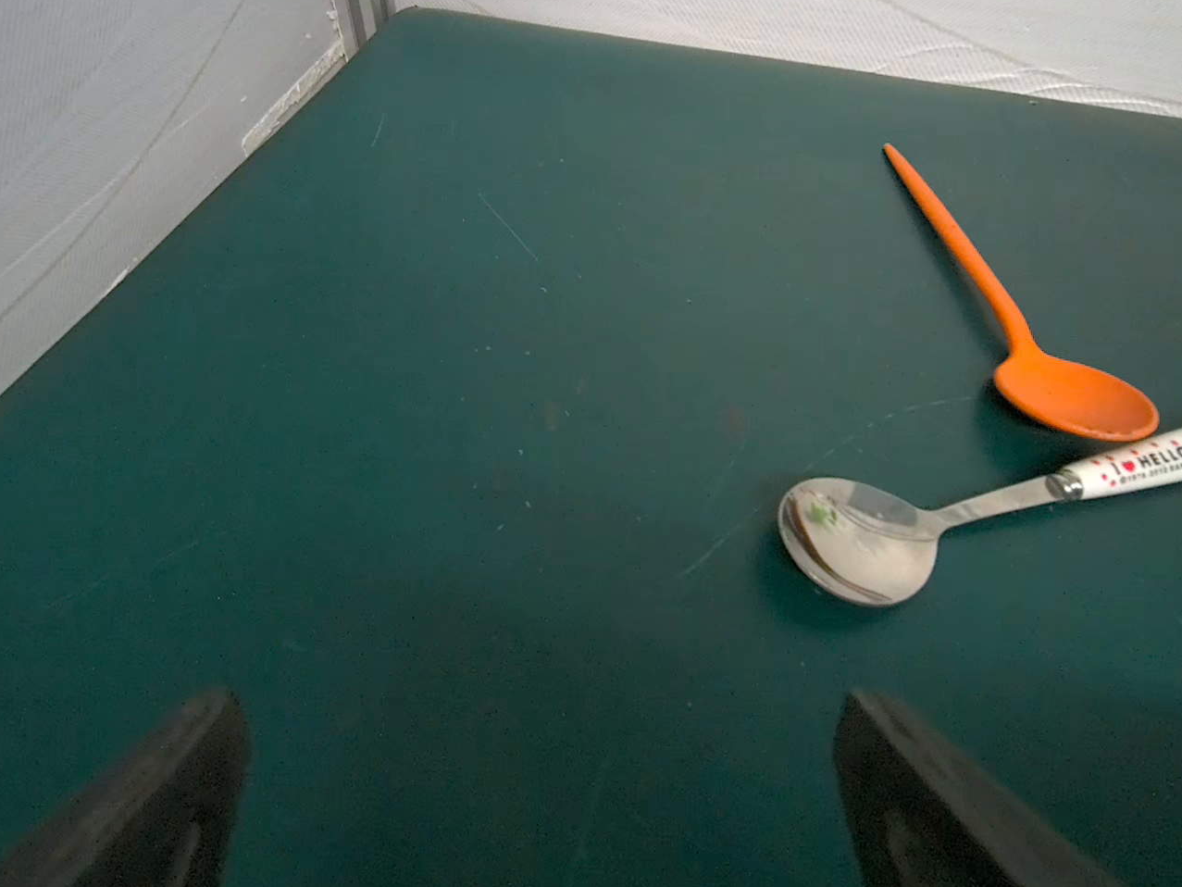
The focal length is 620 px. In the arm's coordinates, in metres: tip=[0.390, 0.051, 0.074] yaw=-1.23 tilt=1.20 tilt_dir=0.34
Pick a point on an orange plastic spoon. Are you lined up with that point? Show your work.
Orange plastic spoon: at (1061, 392)
Going straight down, the gripper lands at: (547, 811)
Offset right in the image ≈ 0.169 m
Offset up in the image ≈ 0.107 m
Image right, in the arm's axes = (cos(yaw), sin(yaw)) = (cos(-1.23), sin(-1.23)) = (0.334, -0.942)
Image up, in the arm's axes = (-sin(yaw), cos(yaw)) = (0.942, 0.334)
Move = offset right × image right + offset up × image up = 0.169 × (0.334, -0.942) + 0.107 × (0.942, 0.334) = (0.157, -0.123) m
New position = tip + move = (0.390, 0.051) + (0.157, -0.123) = (0.547, -0.072) m
Distance to move = √(0.157² + (-0.123)²) = 0.199 m
Lined up (within 0.02 m)? 0.199 ≥ 0.02, so no
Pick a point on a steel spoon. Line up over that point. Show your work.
Steel spoon: at (863, 543)
Going straight down, the gripper lands at: (547, 811)
Offset right in the image ≈ 0.084 m
Offset up in the image ≈ 0.054 m
Image right, in the arm's axes = (cos(yaw), sin(yaw)) = (cos(-1.23), sin(-1.23)) = (0.334, -0.942)
Image up, in the arm's axes = (-sin(yaw), cos(yaw)) = (0.942, 0.334)
Move = offset right × image right + offset up × image up = 0.084 × (0.334, -0.942) + 0.054 × (0.942, 0.334) = (0.079, -0.061) m
New position = tip + move = (0.390, 0.051) + (0.079, -0.061) = (0.469, -0.010) m
Distance to move = √(0.079² + (-0.061)²) = 0.100 m
Lined up to begin with (within 0.02 m)? 0.100 ≥ 0.02, so no
